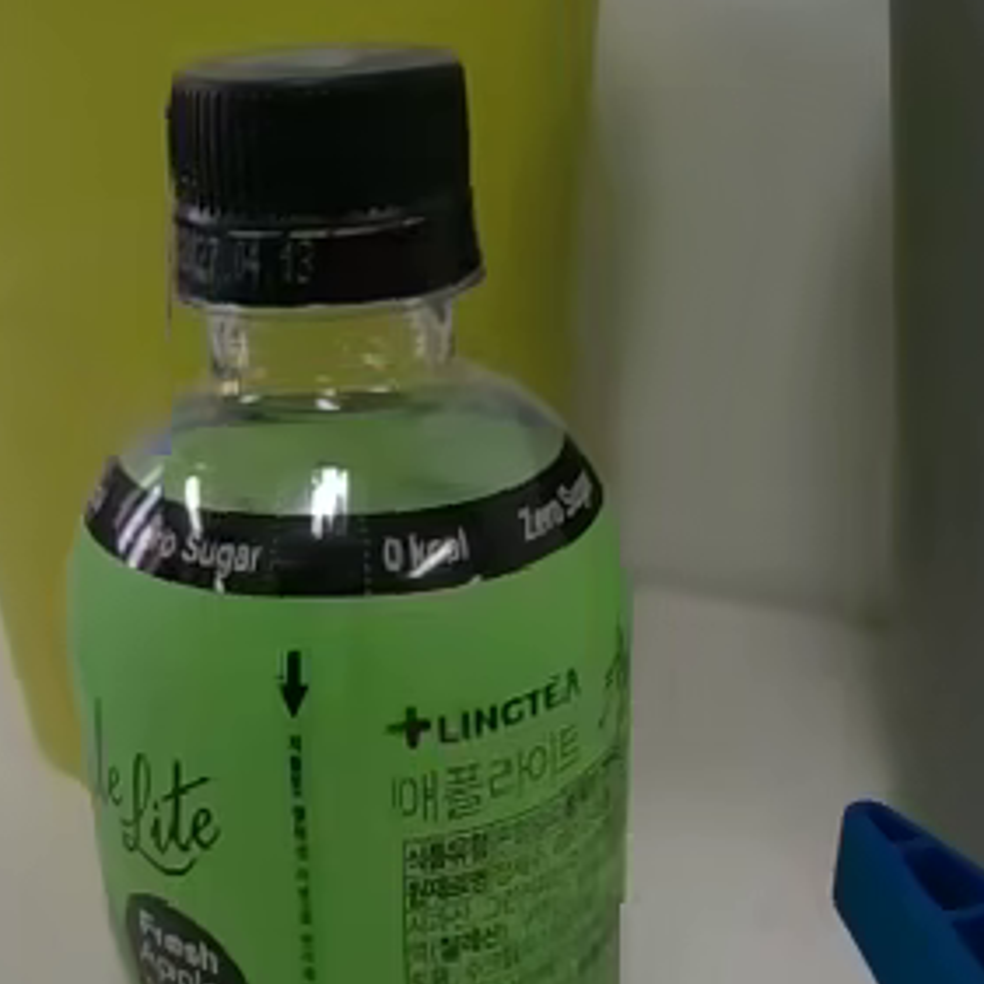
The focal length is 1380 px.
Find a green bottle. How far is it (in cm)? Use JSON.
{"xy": [355, 691], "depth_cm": 12.7}
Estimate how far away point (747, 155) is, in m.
0.412
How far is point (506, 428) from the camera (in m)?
0.139
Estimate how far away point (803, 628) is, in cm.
43.9
